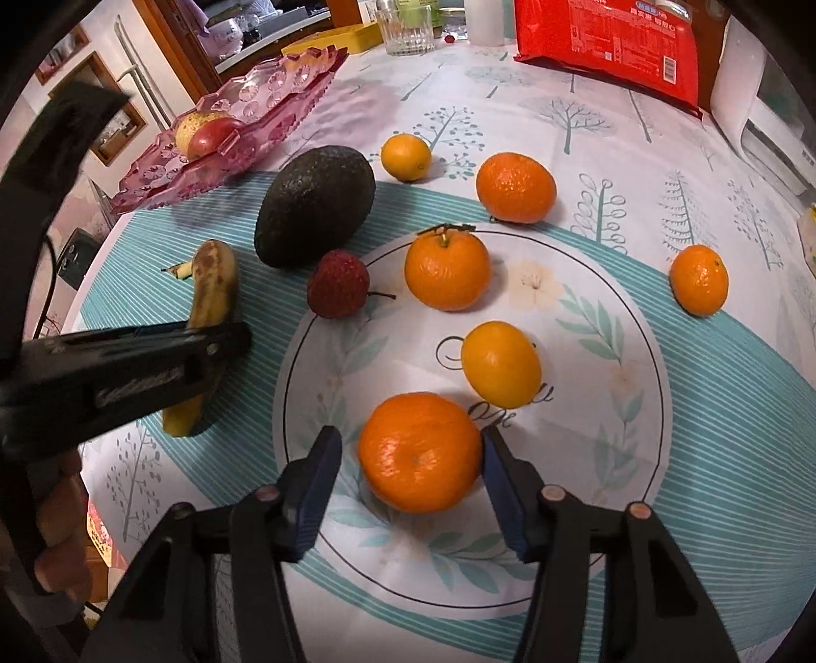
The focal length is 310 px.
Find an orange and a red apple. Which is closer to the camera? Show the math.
Orange: pixel (421, 445), depth ≈ 9.9 cm
Red apple: pixel (205, 141), depth ≈ 17.7 cm
Compare the depths: 9.9 < 17.7
Answer: orange
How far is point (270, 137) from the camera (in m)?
0.178
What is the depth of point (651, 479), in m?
0.108
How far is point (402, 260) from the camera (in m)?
0.168
